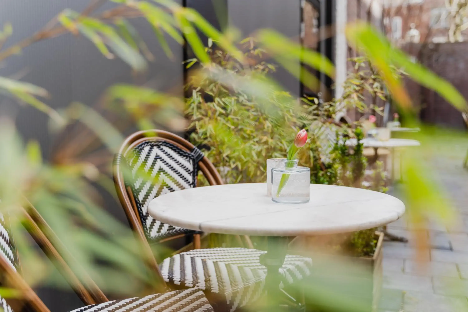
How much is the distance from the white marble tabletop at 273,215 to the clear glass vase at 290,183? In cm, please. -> 13.2 centimetres.
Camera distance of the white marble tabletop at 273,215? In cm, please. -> 162.6 centimetres.
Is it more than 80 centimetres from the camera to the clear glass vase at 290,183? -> Yes.
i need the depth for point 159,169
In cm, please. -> 217.2 centimetres.
